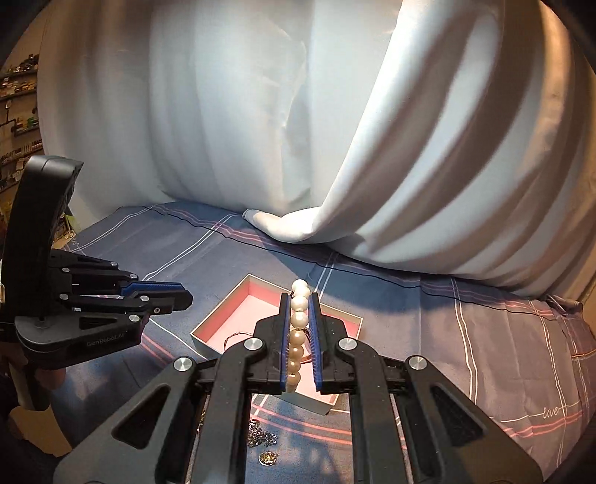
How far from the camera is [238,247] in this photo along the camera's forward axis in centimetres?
52.2

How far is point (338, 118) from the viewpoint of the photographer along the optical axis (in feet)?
1.057

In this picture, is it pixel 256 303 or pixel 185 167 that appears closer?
pixel 256 303

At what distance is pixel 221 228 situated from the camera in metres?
0.578

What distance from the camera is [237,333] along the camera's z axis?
1.071 feet

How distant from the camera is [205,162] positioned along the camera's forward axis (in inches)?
20.10

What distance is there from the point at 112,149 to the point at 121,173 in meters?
0.093

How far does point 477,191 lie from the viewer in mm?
283

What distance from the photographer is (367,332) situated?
349mm

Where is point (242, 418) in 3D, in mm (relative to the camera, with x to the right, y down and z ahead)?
(-14, 45, 44)

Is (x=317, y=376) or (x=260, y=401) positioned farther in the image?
(x=260, y=401)

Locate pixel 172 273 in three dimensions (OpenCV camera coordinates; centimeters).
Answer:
(-25.9, 6.8, 41.9)

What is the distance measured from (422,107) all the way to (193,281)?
471 millimetres

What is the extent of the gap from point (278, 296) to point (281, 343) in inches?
11.70

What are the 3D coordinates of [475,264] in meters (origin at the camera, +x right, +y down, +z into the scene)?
(0.382, 0.052, 0.382)

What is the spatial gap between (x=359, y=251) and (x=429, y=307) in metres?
0.190

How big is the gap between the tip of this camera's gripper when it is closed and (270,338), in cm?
4.8

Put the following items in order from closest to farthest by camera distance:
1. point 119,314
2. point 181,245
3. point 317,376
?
point 317,376, point 119,314, point 181,245

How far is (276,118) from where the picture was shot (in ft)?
1.390

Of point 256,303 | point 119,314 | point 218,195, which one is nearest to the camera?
point 119,314

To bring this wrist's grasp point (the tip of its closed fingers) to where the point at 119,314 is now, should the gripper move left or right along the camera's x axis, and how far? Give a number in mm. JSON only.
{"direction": "left", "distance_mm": 109}

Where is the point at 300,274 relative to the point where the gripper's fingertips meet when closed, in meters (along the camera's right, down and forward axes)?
(0.004, 0.032, 0.332)

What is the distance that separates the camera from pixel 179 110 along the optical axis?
40.0 cm

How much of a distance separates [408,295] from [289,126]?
42.0cm

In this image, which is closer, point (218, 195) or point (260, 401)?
point (260, 401)

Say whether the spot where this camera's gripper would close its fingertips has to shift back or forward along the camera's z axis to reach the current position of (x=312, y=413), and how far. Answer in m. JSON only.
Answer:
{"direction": "forward", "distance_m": 0.102}

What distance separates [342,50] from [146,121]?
20.82 inches
